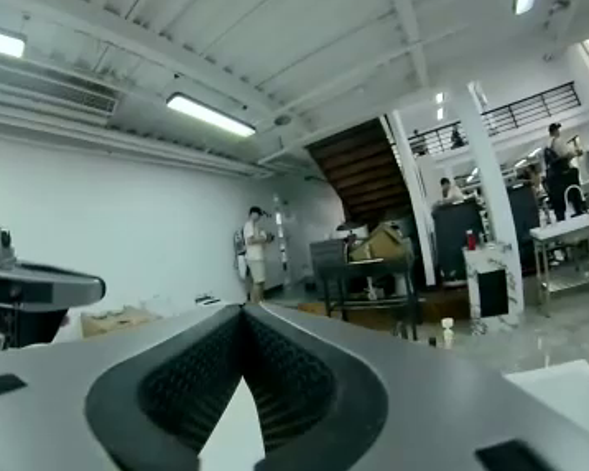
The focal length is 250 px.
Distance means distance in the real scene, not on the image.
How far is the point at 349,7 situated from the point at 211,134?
259.8 centimetres

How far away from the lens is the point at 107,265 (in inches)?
96.81

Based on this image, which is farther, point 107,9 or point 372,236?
point 372,236

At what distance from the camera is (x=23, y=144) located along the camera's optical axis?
158.8cm

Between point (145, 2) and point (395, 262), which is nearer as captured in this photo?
point (145, 2)

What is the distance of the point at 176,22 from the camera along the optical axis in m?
1.349

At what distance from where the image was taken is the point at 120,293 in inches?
101.22

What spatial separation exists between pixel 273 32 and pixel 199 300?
3.551 meters

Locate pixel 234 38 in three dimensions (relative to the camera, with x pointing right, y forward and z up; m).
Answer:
(-0.464, 1.699, 1.709)

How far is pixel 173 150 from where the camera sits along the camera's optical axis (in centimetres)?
290.4

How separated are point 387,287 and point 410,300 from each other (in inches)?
30.38

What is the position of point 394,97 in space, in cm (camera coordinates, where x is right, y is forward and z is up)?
(142.5, 302.2, 177.6)

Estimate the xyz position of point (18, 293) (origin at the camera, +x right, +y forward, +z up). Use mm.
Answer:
(-237, 142, -69)

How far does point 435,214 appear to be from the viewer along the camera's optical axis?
125.50 inches

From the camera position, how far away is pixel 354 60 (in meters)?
2.337

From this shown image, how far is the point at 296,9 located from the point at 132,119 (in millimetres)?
2414

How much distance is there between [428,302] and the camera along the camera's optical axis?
9.992ft

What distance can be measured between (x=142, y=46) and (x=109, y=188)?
191.9 centimetres

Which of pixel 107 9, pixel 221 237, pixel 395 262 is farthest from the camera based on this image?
pixel 221 237

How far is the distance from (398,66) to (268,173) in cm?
299.4

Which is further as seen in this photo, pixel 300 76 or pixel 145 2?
pixel 300 76

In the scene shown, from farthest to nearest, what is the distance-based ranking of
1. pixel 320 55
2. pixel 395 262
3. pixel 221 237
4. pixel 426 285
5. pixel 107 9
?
pixel 221 237 > pixel 426 285 > pixel 395 262 > pixel 320 55 > pixel 107 9

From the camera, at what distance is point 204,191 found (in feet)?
12.878
